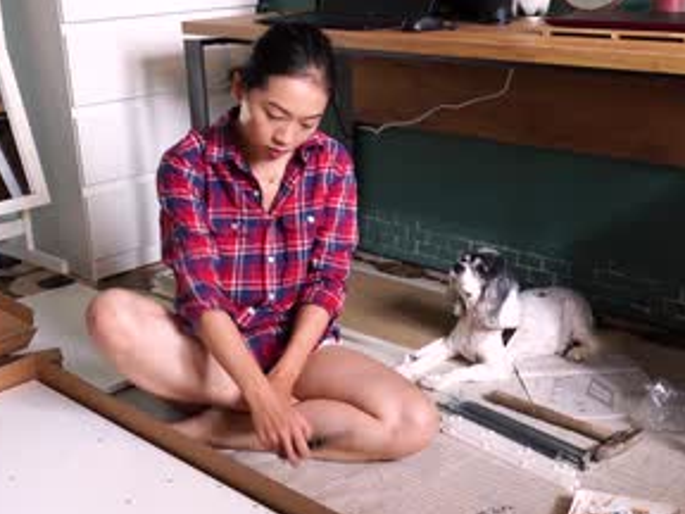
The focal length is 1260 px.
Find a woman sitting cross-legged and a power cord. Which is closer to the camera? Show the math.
Woman sitting cross-legged: pixel (265, 277), depth ≈ 220.2 cm
Power cord: pixel (441, 108), depth ≈ 293.0 cm
Comparison: 220.2 < 293.0
Closer: woman sitting cross-legged
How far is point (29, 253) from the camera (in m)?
3.24
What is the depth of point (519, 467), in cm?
219.5
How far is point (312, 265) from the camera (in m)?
2.22
